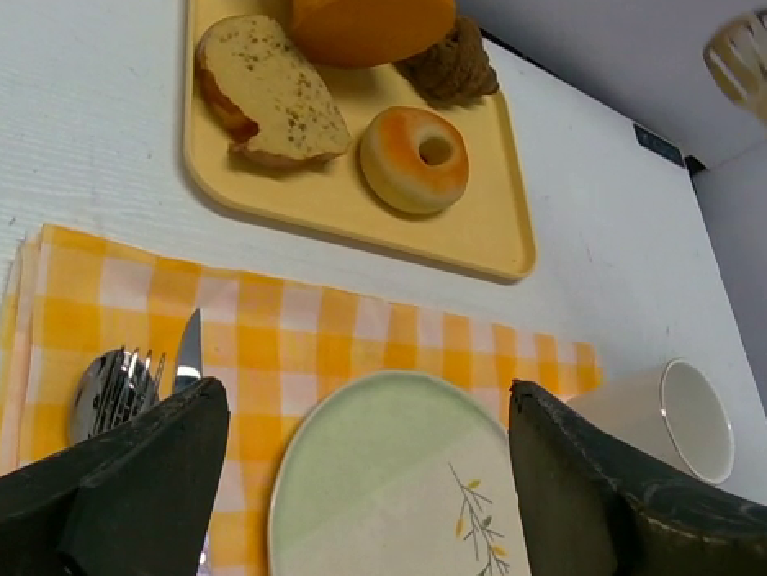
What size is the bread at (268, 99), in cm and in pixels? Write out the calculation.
Actual span ≈ 10.5 cm
Endpoints: (224, 20), (304, 163)
Span in the image = √((304 − 224)² + (163 − 20)²) = 164 px
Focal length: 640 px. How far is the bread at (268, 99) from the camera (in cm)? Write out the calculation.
Depth = focal length × actual span ÷ span in the image = 640 × 10.5 ÷ 164 = 41.0 cm
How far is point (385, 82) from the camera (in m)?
0.53
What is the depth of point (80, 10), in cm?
38.1
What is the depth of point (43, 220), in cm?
32.6
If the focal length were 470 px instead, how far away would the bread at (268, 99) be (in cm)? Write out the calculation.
Depth = focal length × actual span ÷ span in the image = 470 × 10.5 ÷ 164 = 30.1 cm
